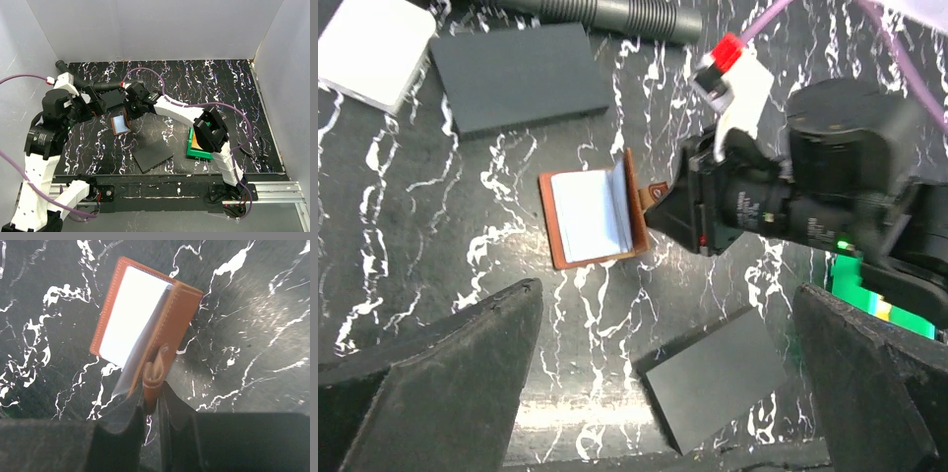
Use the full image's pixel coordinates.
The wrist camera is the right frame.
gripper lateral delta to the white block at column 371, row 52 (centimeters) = left 27.3
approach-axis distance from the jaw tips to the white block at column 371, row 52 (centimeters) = 29.6
